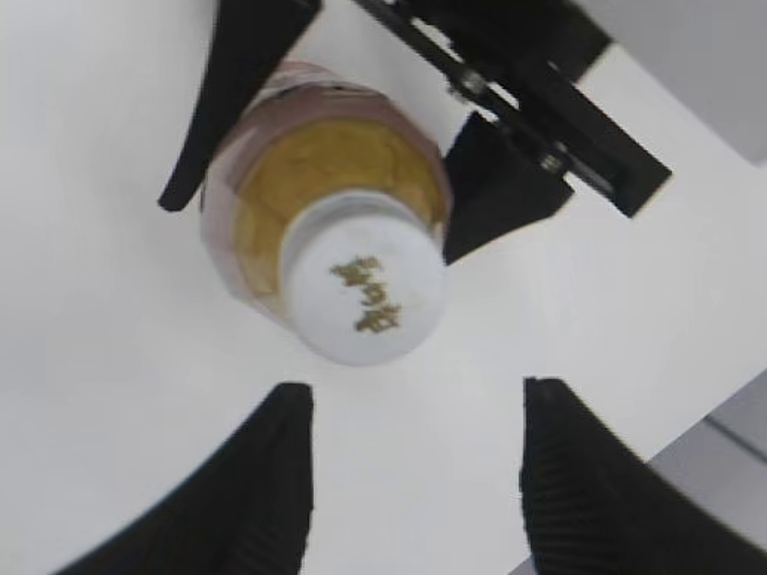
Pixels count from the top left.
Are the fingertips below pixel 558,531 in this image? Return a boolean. false
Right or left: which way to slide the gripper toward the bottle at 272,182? left
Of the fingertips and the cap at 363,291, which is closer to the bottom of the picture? the fingertips
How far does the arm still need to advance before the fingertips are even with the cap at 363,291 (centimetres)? 3.3 centimetres
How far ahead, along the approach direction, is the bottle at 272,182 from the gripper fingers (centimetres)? 7.9 centimetres
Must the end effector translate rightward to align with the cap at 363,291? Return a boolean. false
